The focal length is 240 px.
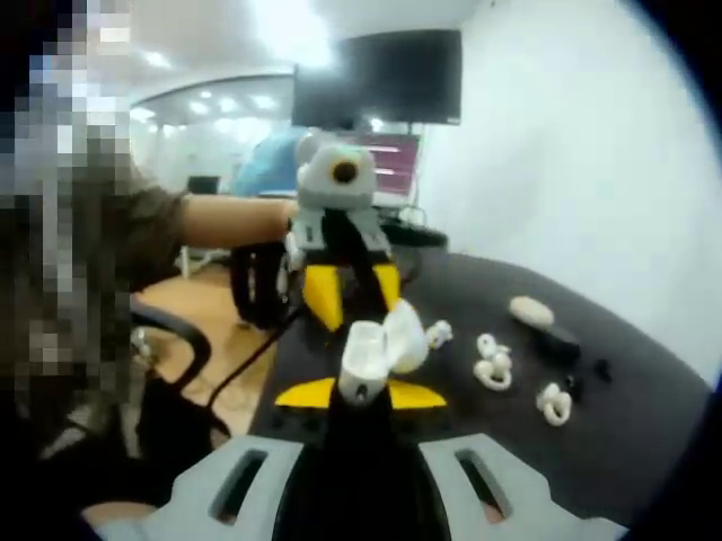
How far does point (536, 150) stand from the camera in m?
0.61

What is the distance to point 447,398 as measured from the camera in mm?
118

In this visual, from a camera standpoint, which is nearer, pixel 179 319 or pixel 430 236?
pixel 179 319

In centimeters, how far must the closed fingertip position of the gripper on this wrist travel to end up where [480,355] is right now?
9.1

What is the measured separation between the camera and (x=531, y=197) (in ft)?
2.19

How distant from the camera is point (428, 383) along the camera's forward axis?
131 mm

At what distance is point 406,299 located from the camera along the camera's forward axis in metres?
0.27

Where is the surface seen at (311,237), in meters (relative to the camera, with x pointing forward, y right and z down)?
(0.197, -0.042, -0.029)

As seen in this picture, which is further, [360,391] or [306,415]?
[360,391]

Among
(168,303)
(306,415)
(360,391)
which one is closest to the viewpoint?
(306,415)

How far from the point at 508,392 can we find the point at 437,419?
9.2cm

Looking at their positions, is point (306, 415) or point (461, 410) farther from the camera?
point (461, 410)

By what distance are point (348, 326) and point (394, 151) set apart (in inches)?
25.19

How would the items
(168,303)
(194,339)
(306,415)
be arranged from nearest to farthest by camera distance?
(306,415), (194,339), (168,303)

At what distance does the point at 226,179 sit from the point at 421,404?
9.314ft

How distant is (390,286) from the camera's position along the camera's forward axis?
0.590 ft

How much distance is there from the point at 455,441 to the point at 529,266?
84.2 cm

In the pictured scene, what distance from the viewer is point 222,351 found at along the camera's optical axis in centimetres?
110.8

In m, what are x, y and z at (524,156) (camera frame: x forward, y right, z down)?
(0.677, 0.617, -0.440)

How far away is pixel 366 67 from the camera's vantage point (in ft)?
1.84

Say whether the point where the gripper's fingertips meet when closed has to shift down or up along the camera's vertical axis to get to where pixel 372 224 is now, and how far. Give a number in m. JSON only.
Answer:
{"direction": "up", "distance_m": 0.101}

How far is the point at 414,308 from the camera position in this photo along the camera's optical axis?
245 mm

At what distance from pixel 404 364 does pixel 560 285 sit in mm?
678

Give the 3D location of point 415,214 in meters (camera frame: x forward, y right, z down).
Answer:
(1.750, 0.407, -0.430)

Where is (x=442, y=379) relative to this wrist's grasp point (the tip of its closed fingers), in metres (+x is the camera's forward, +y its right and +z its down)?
(0.008, 0.040, 0.014)

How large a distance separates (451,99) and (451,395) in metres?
0.68

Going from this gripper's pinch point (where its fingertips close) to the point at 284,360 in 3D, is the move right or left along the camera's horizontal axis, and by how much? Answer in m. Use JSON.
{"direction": "left", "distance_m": 0.060}
